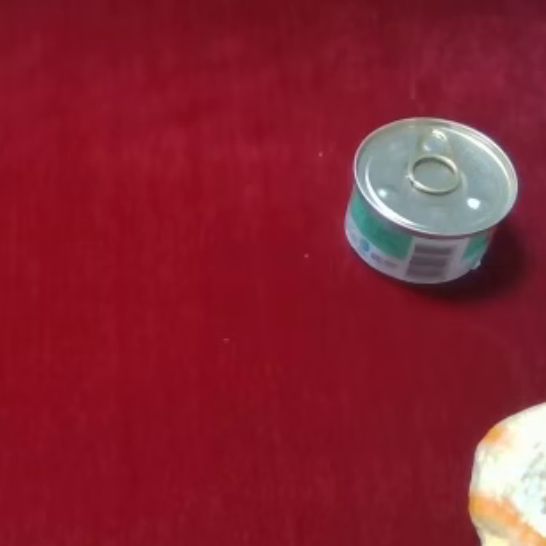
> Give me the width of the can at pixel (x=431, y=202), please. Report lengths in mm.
59 millimetres
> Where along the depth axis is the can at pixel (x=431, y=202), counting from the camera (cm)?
43.2 centimetres
